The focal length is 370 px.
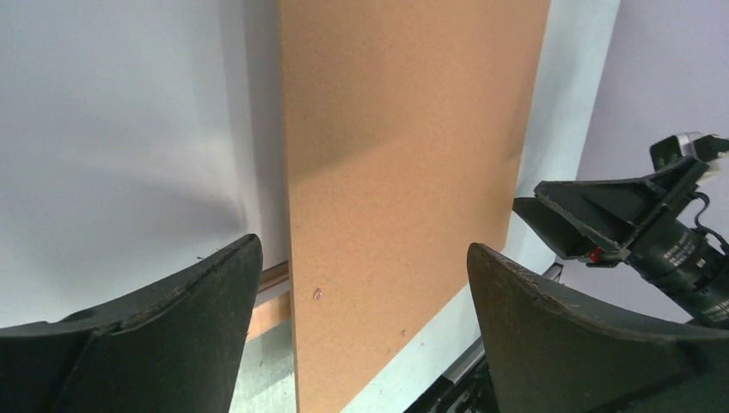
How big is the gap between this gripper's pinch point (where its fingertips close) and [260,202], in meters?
0.051

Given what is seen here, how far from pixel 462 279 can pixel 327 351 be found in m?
0.187

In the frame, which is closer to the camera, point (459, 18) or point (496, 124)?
point (459, 18)

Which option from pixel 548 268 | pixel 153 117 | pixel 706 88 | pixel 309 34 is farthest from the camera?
pixel 548 268

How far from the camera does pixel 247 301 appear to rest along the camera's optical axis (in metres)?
0.134

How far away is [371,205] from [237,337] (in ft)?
0.353

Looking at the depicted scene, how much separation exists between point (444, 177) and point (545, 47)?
191 mm

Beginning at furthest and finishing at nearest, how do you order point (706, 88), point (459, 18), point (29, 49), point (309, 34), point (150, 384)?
point (706, 88)
point (459, 18)
point (309, 34)
point (29, 49)
point (150, 384)

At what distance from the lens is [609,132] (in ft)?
1.912

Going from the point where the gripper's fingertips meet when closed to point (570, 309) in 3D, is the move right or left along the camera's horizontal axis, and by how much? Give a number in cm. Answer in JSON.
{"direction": "right", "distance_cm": 4.6}

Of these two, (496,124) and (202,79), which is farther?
(496,124)

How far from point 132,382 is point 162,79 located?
9.5 centimetres

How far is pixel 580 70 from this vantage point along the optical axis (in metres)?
0.445

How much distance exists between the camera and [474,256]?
5.39 inches

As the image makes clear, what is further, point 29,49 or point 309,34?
point 309,34

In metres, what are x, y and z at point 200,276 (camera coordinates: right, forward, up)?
(-0.047, 0.104, -0.019)

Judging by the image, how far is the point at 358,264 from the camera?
21.5cm

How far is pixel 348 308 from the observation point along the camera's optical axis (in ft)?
0.720

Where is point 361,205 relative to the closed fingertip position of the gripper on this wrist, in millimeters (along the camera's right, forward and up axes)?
(-1, 53, 19)

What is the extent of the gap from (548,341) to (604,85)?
0.628m

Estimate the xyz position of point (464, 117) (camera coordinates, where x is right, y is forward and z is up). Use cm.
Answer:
(7.0, 26.2, 6.4)

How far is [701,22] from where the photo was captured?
0.482 m

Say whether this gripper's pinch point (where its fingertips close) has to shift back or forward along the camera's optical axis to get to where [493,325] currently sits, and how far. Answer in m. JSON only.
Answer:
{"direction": "back", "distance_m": 0.032}

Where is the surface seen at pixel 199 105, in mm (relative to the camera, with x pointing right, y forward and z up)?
(-60, 133, 37)

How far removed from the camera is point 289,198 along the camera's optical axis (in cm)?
16.3

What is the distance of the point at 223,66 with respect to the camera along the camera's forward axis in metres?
0.135

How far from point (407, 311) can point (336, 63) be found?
194 millimetres
